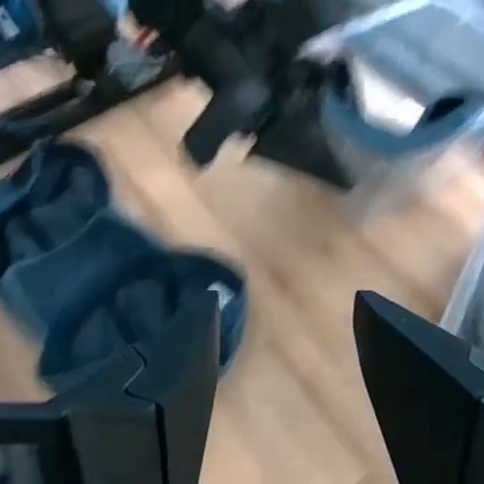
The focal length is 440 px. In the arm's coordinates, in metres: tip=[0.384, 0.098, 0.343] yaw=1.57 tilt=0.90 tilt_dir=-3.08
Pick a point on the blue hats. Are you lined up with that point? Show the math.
Blue hats: pixel (96, 281)
Spot straight below the gripper: (298, 455)
Gap right in the picture ~ -0.214 m
Gap up in the picture ~ 0.171 m
Picture right, in the arm's axes = (cos(yaw), sin(yaw)) = (cos(1.57), sin(1.57)) = (0.001, 1.000)
Picture up, in the arm's axes = (-sin(yaw), cos(yaw)) = (-1.000, 0.001)
Move = gap right * picture right + gap up * picture up = -0.214 * (0.001, 1.000) + 0.171 * (-1.000, 0.001) = (-0.171, -0.214) m
Goal = tip + move = (0.384, 0.098) + (-0.171, -0.214) = (0.213, -0.116) m
Length of the move = sqrt((-0.171)**2 + (-0.214)**2) = 0.274 m
Lined up (within 0.02 m)? 0.274 >= 0.02, so no
